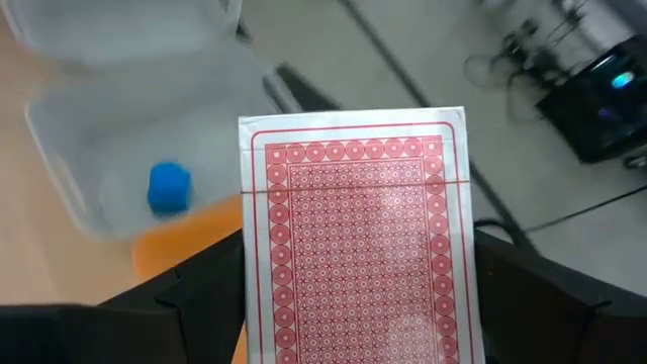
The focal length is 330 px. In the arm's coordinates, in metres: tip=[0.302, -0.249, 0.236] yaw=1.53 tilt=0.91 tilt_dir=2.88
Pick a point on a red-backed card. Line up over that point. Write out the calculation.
Red-backed card: at (358, 221)
Going straight down, the gripper lands at: (356, 239)
Gap right in the picture ≈ -0.007 m
Gap up in the picture ≈ -0.002 m
Picture right, in the arm's axes = (cos(yaw), sin(yaw)) = (cos(1.53), sin(1.53)) = (0.041, 0.999)
Picture up, in the arm's axes = (-sin(yaw), cos(yaw)) = (-0.999, 0.041)
Move = gap right * picture right + gap up * picture up = -0.007 * (0.041, 0.999) + (-0.002) * (-0.999, 0.041) = (0.002, -0.007) m
New position = tip + move = (0.302, -0.249) + (0.002, -0.007) = (0.304, -0.256) m
Distance to move = sqrt(0.002^2 + (-0.007)^2) = 0.007 m
Lined up to begin with (within 0.02 m)? 0.007 < 0.02, so yes
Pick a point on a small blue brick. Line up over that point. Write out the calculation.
Small blue brick: at (169, 182)
Going straight down, the gripper lands at: (356, 239)
Gap right in the picture ≈ -0.099 m
Gap up in the picture ≈ 0.097 m
Picture right, in the arm's axes = (cos(yaw), sin(yaw)) = (cos(1.53), sin(1.53)) = (0.041, 0.999)
Picture up, in the arm's axes = (-sin(yaw), cos(yaw)) = (-0.999, 0.041)
Move = gap right * picture right + gap up * picture up = -0.099 * (0.041, 0.999) + 0.097 * (-0.999, 0.041) = (-0.101, -0.095) m
New position = tip + move = (0.302, -0.249) + (-0.101, -0.095) = (0.201, -0.344) m
Distance to move = sqrt((-0.101)^2 + (-0.095)^2) = 0.139 m
Lined up to begin with (within 0.02 m)? 0.139 >= 0.02, so no
